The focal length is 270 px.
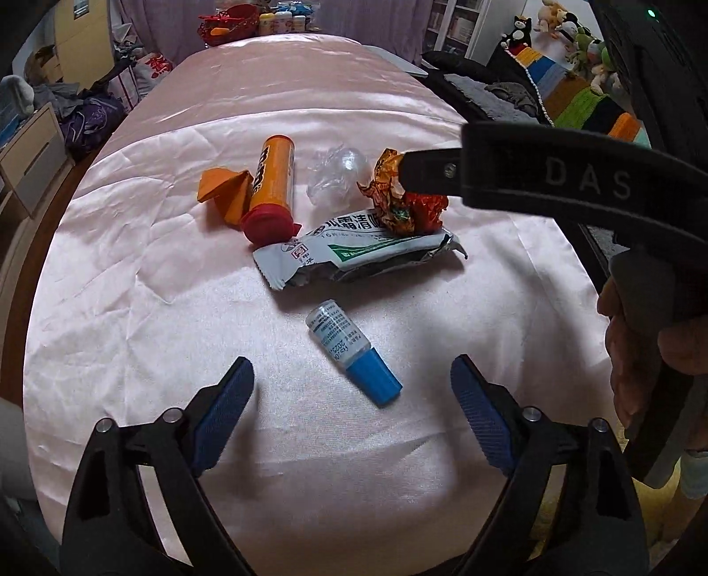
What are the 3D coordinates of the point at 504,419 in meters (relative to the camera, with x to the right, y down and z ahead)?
(0.048, 0.043, 0.069)

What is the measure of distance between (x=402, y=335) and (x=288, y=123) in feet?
0.79

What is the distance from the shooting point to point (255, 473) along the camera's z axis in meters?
0.10

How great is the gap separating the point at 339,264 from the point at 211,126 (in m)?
0.25

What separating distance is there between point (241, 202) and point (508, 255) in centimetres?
20.2

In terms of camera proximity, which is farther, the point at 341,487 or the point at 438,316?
the point at 438,316

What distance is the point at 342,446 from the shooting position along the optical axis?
11.6 centimetres

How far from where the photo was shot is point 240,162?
0.21 meters

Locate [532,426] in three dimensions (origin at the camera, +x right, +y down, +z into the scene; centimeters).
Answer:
(5.6, 4.4, 6.3)

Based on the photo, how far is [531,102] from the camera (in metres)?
0.96

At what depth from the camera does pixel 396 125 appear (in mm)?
267

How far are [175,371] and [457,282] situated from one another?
7.14 inches

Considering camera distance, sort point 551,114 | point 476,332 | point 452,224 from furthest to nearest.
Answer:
point 551,114 → point 452,224 → point 476,332

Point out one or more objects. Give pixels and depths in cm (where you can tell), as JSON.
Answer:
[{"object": "wrapper", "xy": [407, 204], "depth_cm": 14.3}, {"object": "white-and-green torn sachet", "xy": [359, 253], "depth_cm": 13.6}, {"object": "small dropper bottle", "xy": [352, 350], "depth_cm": 12.5}, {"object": "crumpled clear plastic film", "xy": [334, 175]}, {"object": "folded orange paper", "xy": [224, 191], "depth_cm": 15.7}, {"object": "orange tube", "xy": [272, 186], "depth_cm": 15.8}]

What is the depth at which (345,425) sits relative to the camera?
121 millimetres

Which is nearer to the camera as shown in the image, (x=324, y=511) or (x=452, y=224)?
(x=324, y=511)

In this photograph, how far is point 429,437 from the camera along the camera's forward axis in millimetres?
121

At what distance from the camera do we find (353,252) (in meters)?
0.14
